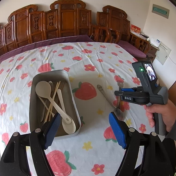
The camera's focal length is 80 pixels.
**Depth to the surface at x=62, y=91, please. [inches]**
11.1 inches

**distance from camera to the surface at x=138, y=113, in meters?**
0.257 meters

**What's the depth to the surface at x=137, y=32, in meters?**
1.222 meters

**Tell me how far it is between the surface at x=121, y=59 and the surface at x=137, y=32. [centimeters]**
148.7 centimeters

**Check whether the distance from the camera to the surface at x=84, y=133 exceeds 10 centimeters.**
yes

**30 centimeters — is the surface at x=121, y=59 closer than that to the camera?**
no

